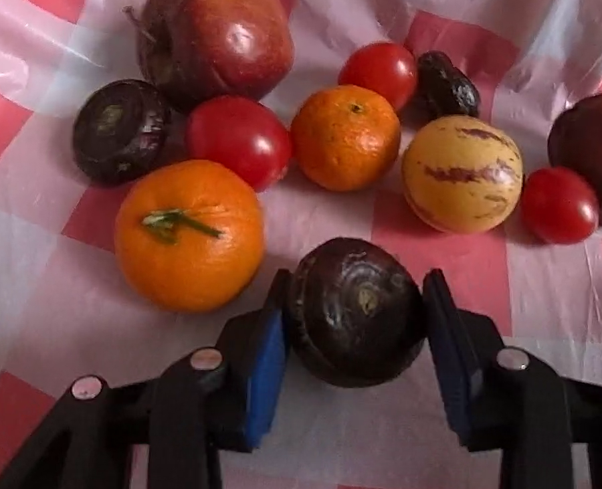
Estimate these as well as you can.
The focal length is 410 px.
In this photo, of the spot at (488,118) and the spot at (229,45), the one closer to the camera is the spot at (229,45).
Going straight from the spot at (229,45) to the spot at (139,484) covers 14.4 centimetres.
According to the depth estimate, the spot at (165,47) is 13.7 centimetres from the camera.
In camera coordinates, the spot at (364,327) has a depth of 10.4 centimetres.
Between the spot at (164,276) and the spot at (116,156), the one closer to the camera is the spot at (164,276).
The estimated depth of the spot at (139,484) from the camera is 9.8 centimetres.
